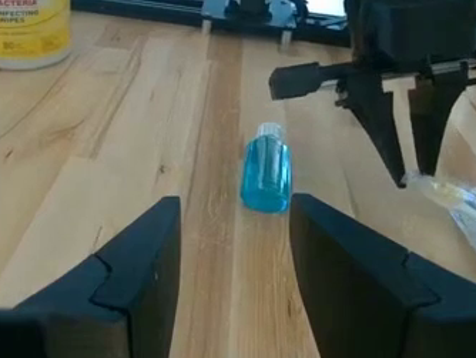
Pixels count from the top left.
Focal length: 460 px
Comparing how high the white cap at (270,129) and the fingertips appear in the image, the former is higher.
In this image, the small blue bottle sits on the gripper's right.
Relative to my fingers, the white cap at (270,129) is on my right.
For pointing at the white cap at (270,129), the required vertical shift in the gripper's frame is down.
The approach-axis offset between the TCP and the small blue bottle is 196 millimetres.
